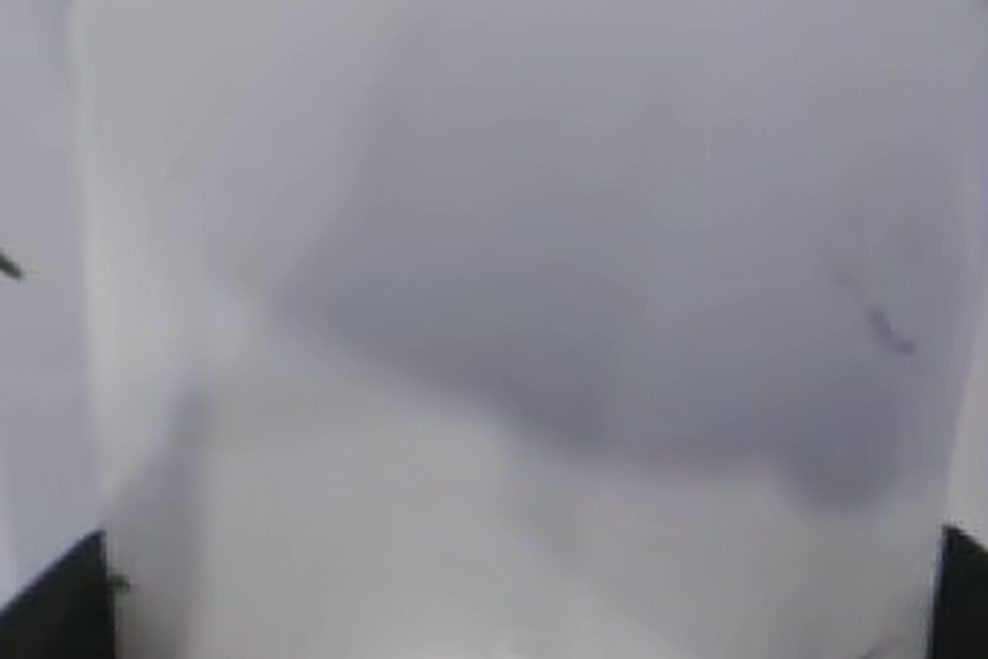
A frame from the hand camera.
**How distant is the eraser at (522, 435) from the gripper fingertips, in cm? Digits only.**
2.7

